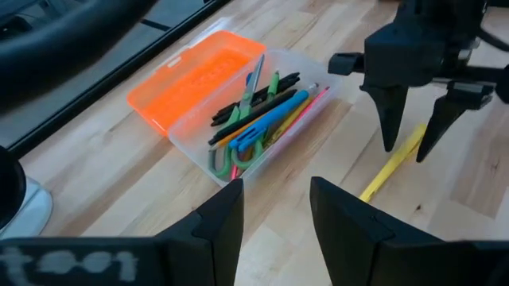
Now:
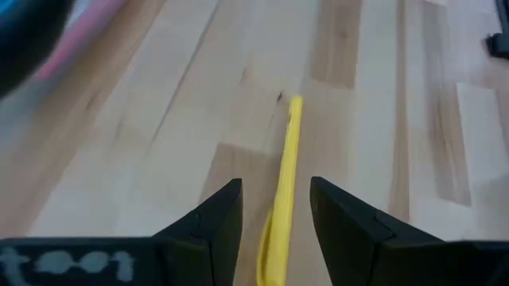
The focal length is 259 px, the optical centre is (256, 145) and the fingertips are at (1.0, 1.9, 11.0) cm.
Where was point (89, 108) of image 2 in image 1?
[286, 180]
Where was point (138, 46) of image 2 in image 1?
[320, 144]
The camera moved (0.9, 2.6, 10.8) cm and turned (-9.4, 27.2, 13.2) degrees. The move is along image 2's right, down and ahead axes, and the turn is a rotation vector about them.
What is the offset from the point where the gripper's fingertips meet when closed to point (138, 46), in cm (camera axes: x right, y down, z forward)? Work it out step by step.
Same point in image 1: (320, 144)
Lens distortion: small
With the camera's turn undone = (320, 144) rotated by (9.4, -27.2, -13.2) degrees = (188, 100)
Disparity in y = 100 - 46 = 54 px
Pixels from centre = 100 - 145 = -45 px
Depth = (focal length * move down - pixels from centre * move ahead) / disparity = (259 * 2.6 - (-45) * 10.8) / 54 = (673.4 - (-486)) / 54 = 1159.4 / 54 = 21.5 cm
Right of the camera: about -9.9 cm
Down from the camera: about -8.4 cm
Offset = (right, down, depth) - fingertips = (-9.9, -8.4, 21.5) - (1.0, 1.9, 11.0) = (-10.9, -10.3, 10.5) cm
If I closed now, would that point be between the fingertips? no
